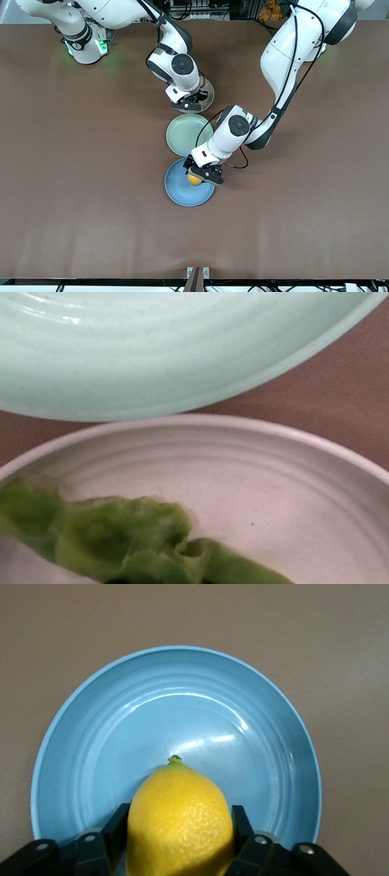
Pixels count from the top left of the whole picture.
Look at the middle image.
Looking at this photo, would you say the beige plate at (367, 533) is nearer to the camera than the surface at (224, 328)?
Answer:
nope
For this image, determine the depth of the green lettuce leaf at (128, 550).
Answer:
14.1 cm
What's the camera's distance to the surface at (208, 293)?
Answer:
12.4 cm
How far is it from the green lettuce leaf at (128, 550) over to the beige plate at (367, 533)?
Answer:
7.9 cm
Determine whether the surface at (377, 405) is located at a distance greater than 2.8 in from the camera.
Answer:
yep
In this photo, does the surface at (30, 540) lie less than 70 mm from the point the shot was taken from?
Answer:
nope
